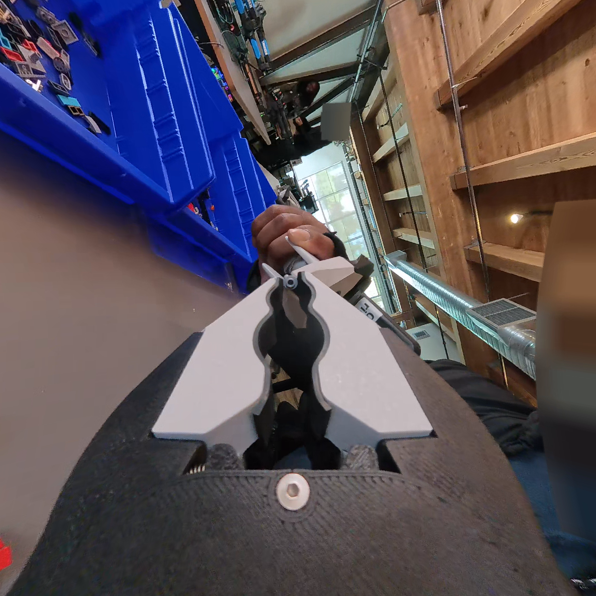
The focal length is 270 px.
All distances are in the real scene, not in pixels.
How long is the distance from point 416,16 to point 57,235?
575.0cm

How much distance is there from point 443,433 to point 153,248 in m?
0.34

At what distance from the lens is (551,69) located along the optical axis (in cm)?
274.2

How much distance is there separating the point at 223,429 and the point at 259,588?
3.0 cm

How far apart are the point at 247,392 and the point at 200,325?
317 millimetres

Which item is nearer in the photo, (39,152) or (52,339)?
(52,339)

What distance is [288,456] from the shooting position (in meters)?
0.35

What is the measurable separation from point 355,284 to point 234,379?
17.4 cm

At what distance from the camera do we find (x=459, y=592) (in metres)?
0.04

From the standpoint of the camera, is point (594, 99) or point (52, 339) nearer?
point (52, 339)

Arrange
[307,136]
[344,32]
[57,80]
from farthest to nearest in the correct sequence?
[344,32]
[307,136]
[57,80]

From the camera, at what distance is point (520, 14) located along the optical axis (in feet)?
8.31

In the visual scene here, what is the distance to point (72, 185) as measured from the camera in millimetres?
244

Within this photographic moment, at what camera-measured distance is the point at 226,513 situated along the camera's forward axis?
46 mm

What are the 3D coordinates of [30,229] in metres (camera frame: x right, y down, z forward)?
(-0.193, -0.048, 0.195)

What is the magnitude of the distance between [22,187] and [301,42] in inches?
239.55

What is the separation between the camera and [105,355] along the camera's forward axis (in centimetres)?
21.7

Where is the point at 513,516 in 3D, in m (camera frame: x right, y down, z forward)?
(0.040, 0.040, 0.050)

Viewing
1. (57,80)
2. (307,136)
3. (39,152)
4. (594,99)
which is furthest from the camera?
(307,136)

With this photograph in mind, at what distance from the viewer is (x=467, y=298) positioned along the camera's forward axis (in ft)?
13.36

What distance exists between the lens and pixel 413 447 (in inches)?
2.39

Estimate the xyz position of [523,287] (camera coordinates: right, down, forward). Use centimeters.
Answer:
(321.3, -13.2, 400.6)

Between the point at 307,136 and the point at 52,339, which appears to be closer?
the point at 52,339
